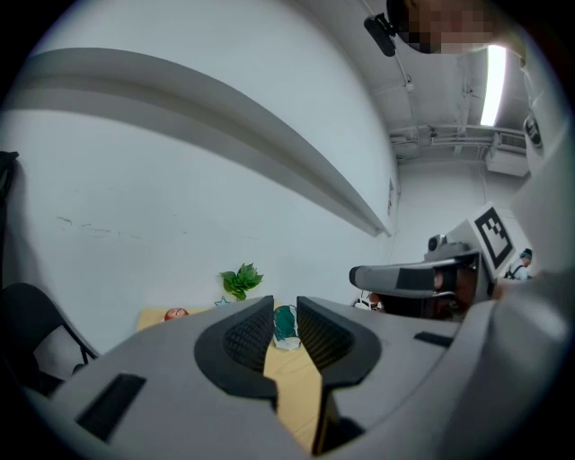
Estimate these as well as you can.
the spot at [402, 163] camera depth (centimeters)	241
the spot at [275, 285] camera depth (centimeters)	70
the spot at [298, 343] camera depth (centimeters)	37
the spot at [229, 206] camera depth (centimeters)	50
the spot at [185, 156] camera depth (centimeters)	37
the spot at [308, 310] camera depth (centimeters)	9
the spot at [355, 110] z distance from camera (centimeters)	83
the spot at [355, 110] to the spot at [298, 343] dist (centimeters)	153
